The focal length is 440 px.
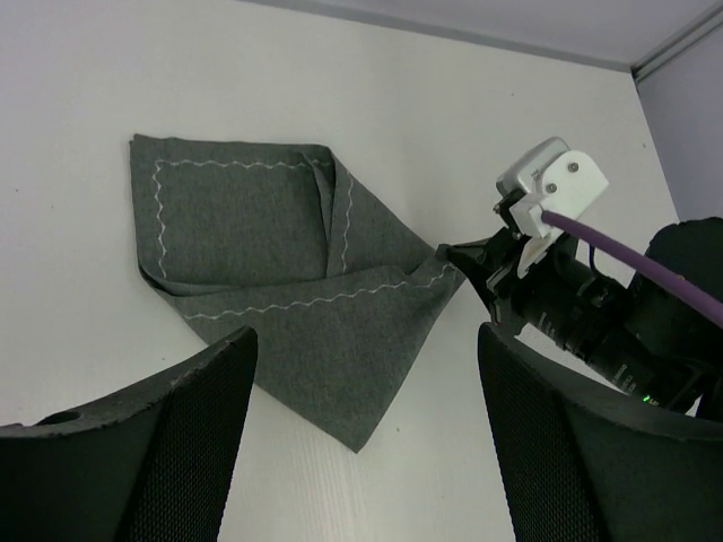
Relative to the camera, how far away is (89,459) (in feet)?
0.20

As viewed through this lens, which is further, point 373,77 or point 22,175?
point 373,77

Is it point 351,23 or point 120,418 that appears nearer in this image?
point 120,418

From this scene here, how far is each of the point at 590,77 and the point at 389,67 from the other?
1.260 ft

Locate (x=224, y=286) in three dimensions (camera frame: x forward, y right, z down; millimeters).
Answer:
(408, -132, 12)

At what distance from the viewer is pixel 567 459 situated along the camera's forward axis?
8.1 cm

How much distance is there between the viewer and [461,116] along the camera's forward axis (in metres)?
0.58

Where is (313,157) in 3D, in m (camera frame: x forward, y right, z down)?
(0.469, -0.058, -0.123)

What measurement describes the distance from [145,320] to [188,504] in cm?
32.4

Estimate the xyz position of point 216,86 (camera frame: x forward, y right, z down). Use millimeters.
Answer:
(460, -158, -196)

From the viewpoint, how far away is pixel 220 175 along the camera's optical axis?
1.427ft

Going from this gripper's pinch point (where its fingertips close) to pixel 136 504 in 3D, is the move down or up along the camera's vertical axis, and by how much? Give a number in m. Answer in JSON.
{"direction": "down", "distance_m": 0.020}

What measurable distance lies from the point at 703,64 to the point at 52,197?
0.95 meters

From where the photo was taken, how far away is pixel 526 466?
102 millimetres

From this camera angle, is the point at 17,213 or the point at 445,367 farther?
the point at 445,367

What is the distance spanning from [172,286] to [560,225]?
316mm

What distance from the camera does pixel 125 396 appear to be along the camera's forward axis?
0.284 ft

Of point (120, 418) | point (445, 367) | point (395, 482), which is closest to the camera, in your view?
point (120, 418)

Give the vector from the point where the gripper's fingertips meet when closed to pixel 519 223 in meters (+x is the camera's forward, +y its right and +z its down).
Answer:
(0.107, 0.089, -0.048)

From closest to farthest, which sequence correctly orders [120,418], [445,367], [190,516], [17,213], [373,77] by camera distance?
[120,418] → [190,516] → [17,213] → [445,367] → [373,77]

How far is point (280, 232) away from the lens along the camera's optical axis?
0.45 metres

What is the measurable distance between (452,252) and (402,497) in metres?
0.24

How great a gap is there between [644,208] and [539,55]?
0.29m

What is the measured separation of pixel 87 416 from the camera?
74 millimetres

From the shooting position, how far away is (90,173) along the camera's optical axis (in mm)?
392

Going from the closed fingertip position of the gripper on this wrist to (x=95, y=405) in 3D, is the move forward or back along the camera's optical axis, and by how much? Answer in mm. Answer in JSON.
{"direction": "back", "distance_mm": 67}

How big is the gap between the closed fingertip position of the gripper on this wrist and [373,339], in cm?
29.7
